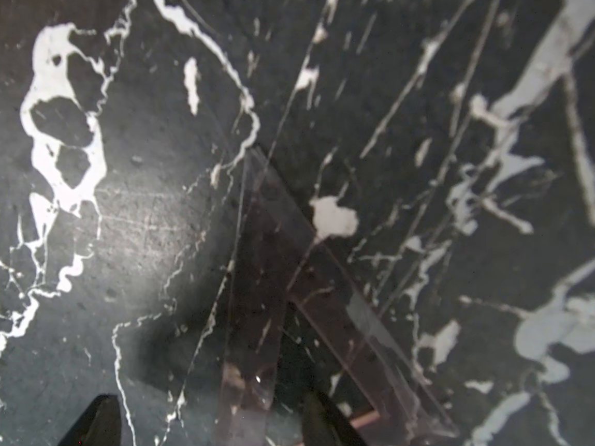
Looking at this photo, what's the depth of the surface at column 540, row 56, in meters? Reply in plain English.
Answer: The surface at column 540, row 56 appears at a camera distance of 0.078 meters.
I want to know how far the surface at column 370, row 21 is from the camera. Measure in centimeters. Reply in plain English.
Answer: Seen from the camera, the surface at column 370, row 21 lies at a depth of 7.5 centimeters.
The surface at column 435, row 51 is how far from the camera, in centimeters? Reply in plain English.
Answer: The z-distance from the camera to the surface at column 435, row 51 is 7.7 centimeters.
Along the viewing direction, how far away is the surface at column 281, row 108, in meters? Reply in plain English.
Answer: In camera coordinates, the surface at column 281, row 108 has a depth of 0.079 meters.
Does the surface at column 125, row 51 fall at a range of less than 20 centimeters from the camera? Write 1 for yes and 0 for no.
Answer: 1
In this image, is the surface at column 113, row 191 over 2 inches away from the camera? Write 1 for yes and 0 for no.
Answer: 1
